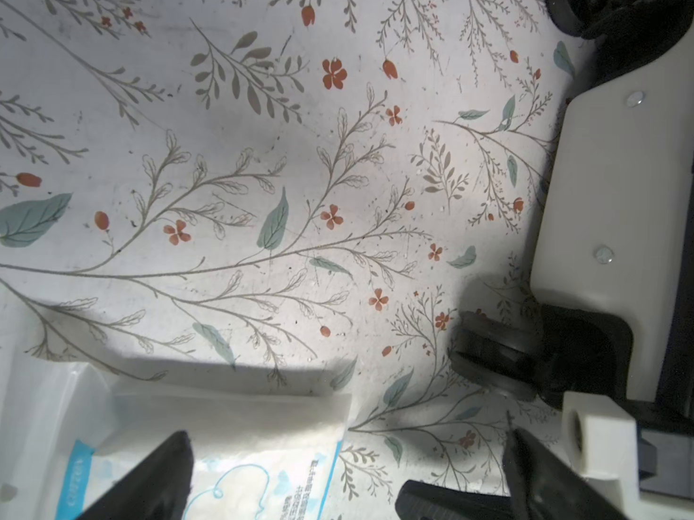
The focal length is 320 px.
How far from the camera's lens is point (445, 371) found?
24.8cm

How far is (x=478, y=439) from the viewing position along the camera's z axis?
0.27 meters

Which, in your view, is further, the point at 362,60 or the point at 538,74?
the point at 538,74

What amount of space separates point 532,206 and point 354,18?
19.3cm

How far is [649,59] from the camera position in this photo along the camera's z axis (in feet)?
0.70

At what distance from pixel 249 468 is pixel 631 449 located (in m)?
0.17

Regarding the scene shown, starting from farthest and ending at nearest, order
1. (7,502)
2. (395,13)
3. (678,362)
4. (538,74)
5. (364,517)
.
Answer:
(538,74)
(364,517)
(395,13)
(678,362)
(7,502)

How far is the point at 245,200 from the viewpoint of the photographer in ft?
0.59

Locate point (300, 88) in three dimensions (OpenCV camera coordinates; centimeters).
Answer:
(-2.7, -9.3, 18.7)

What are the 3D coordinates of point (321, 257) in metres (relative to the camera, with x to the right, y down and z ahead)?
(-0.016, -0.001, 0.201)

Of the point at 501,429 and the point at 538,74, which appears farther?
the point at 501,429

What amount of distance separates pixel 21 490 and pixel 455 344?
0.26 meters

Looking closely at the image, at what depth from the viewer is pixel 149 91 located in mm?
160

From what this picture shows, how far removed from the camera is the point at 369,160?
207mm

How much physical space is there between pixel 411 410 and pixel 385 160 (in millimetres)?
172

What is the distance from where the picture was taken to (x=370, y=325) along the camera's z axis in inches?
8.61

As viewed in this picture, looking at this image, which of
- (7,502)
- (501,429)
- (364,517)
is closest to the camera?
(7,502)

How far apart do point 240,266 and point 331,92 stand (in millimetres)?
111

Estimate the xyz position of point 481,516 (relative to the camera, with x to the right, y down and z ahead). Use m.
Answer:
(0.073, 0.130, 0.168)

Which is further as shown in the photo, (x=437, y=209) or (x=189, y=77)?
(x=437, y=209)

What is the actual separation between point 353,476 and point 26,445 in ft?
0.60

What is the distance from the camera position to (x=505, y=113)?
0.25 m

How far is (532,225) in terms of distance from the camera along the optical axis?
269mm
